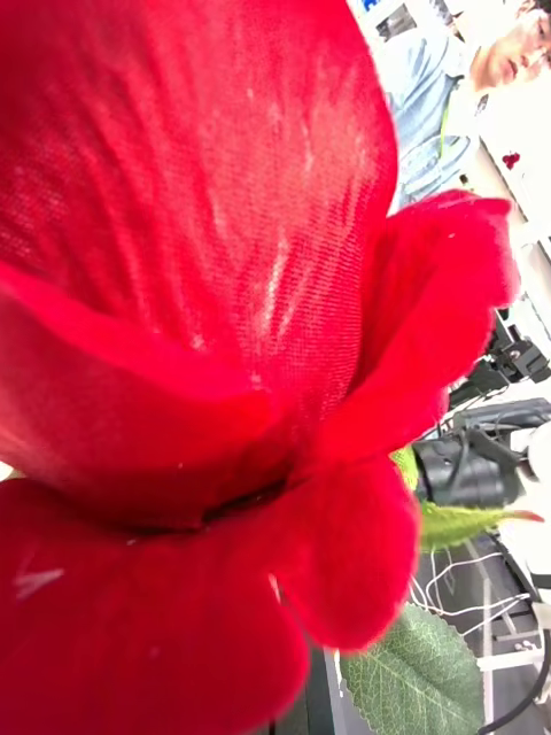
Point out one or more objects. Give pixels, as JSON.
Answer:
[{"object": "red rose bloom", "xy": [206, 346]}]

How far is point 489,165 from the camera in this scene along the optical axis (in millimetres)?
4081

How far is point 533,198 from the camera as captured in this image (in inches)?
154.18
